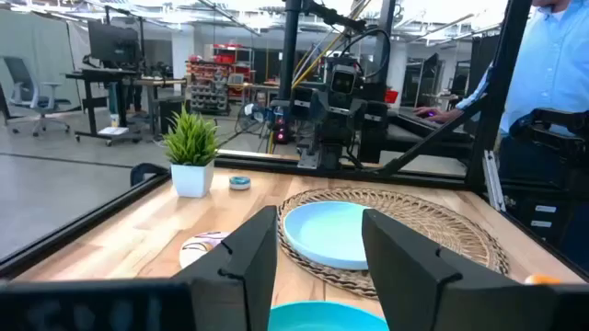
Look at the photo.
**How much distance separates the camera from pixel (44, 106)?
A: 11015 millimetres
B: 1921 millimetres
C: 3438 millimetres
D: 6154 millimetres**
C: 3438 millimetres

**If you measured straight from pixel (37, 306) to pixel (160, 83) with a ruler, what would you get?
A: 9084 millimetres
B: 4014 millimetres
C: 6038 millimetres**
B: 4014 millimetres

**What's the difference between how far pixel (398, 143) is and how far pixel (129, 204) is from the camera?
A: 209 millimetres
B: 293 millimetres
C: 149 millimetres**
B: 293 millimetres

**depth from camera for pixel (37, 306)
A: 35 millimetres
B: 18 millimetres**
A: 35 millimetres

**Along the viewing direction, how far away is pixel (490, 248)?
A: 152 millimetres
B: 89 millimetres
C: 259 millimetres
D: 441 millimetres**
D: 441 millimetres

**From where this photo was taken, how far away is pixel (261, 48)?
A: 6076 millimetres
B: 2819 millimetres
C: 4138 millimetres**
C: 4138 millimetres

